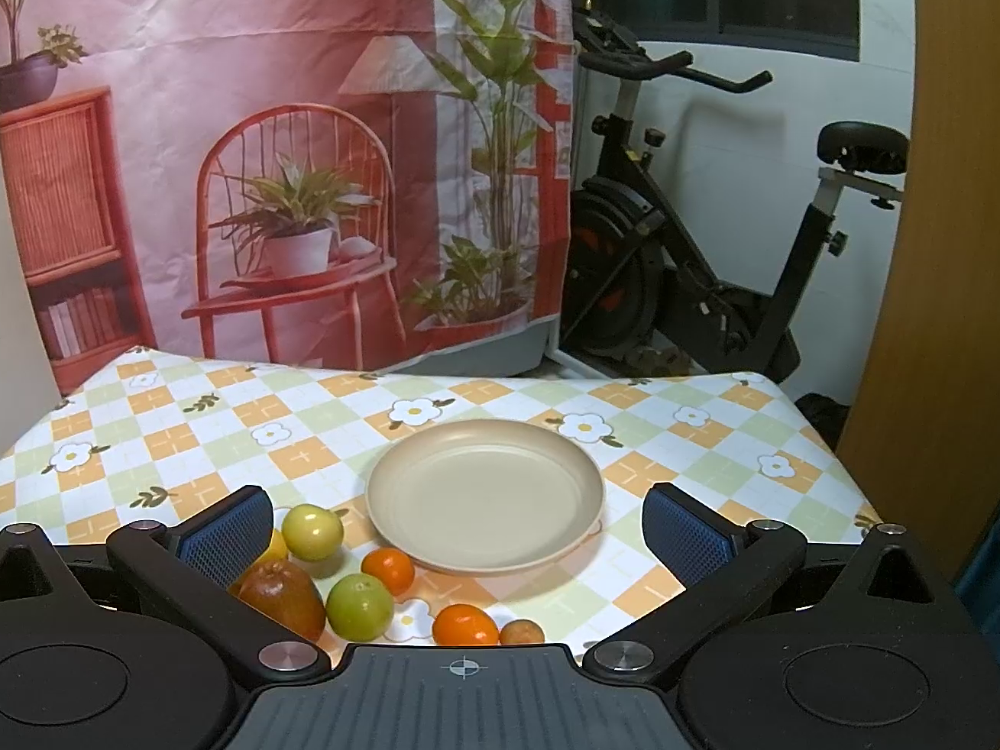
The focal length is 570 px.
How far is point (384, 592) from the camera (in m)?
0.34
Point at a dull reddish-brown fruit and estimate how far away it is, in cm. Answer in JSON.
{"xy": [282, 595], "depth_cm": 32.1}
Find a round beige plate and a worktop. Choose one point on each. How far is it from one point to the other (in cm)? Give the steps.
Round beige plate: at (564, 536), depth ≈ 42.5 cm
Worktop: at (301, 433), depth ≈ 57.0 cm
Offset in the image plane ≈ 25.2 cm
Depth offset = 57.0 - 42.5 = 14.5 cm
Distance = √(offset in the image plane² + depth offset²) = √(25.2² + 14.5²) = 29.1 cm
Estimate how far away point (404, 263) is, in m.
1.22
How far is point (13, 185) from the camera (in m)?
0.69
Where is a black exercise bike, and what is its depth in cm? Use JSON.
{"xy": [678, 239], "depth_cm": 127.6}
